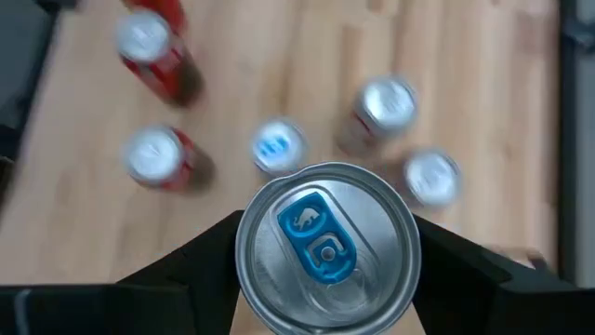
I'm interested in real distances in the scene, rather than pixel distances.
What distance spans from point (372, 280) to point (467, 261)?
0.087 ft

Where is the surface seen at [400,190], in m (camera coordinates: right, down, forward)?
(0.104, 0.021, 0.298)

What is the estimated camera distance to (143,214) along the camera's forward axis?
387mm

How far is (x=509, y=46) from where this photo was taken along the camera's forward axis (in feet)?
1.481

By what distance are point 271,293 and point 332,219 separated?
0.087 ft

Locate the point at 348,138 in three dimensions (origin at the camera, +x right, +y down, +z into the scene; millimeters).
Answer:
(66, -38, 374)

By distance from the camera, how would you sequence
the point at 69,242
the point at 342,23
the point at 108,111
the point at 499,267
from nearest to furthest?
1. the point at 499,267
2. the point at 69,242
3. the point at 108,111
4. the point at 342,23

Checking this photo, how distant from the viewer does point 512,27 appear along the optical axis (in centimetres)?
45.7

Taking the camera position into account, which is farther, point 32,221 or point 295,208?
point 32,221

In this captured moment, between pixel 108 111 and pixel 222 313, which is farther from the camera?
pixel 108 111

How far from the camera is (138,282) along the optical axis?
2.28 inches

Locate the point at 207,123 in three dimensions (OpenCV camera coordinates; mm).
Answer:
(-118, -62, 410)

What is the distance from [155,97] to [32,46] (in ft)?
0.615

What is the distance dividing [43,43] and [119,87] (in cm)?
12.7

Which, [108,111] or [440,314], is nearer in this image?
[440,314]

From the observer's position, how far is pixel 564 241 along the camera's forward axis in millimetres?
395

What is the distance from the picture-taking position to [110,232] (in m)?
0.382

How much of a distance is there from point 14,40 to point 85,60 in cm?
9.9

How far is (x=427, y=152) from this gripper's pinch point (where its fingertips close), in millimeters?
222

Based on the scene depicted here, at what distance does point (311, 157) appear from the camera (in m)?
0.409

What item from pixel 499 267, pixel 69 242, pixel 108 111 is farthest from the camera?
pixel 108 111

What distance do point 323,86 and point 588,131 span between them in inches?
14.74

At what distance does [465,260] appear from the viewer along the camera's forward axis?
68mm

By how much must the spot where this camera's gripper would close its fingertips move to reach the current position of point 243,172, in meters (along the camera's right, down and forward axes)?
(-0.079, -0.014, 0.293)

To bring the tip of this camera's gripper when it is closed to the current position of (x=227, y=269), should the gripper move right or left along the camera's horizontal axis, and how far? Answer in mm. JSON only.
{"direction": "left", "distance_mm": 29}

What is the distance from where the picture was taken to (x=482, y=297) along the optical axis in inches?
2.44

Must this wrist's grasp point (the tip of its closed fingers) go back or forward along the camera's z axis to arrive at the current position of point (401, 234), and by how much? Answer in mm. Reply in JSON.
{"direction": "back", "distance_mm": 22}
